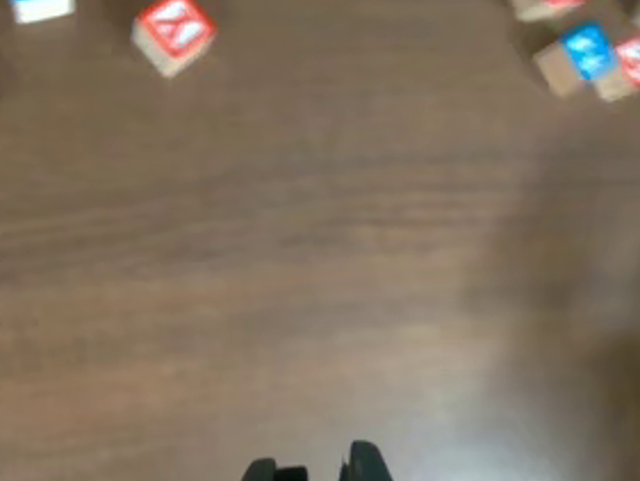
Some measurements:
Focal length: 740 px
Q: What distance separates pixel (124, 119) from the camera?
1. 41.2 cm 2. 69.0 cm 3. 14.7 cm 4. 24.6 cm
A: 1.
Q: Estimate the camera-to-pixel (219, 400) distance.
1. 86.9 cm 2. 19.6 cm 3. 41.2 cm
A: 3.
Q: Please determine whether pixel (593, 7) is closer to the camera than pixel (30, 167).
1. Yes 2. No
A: 2.
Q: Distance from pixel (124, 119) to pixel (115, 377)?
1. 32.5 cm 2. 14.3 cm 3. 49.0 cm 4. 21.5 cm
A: 2.
